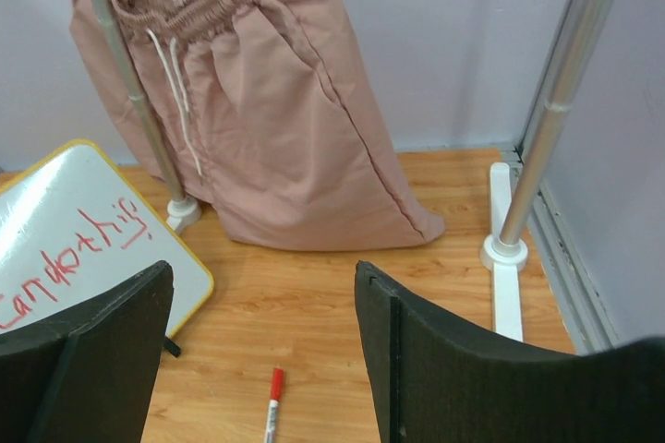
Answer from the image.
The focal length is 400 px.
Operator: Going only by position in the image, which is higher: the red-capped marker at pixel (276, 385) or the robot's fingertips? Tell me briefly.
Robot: In the image, the robot's fingertips appear higher than the red-capped marker at pixel (276, 385).
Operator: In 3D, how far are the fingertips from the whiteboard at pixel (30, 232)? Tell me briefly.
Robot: Around 43.2 cm to the whiteboard at pixel (30, 232).
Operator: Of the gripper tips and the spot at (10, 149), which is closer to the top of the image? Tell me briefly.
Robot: The spot at (10, 149) is nearer the top of the image than the gripper tips.
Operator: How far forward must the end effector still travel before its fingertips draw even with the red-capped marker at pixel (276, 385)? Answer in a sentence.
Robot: I'd say 8.0 cm.
